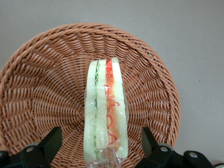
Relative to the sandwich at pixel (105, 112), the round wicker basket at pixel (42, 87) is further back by 8.2 cm.
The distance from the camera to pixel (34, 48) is 19.3 cm.
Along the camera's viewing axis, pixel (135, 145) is 26.3 cm out.
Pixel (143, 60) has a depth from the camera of 20.7 cm.
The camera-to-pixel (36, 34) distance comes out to 24.4 cm.
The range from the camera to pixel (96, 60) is 22.4 cm.
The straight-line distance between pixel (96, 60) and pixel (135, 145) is 17.7 cm.
